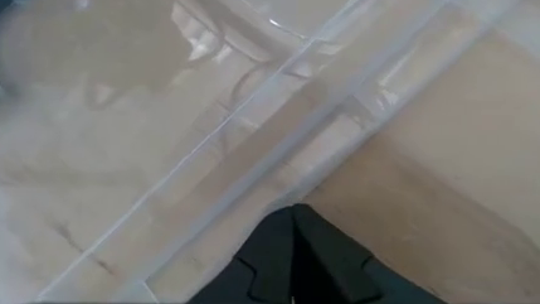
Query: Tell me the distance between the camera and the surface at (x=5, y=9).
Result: 16.0 cm.
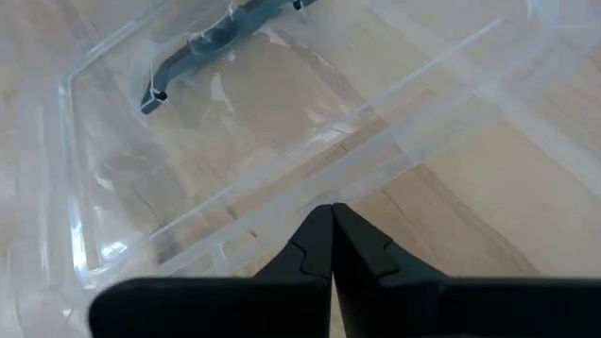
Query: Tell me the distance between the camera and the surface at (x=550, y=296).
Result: 3.5 cm.
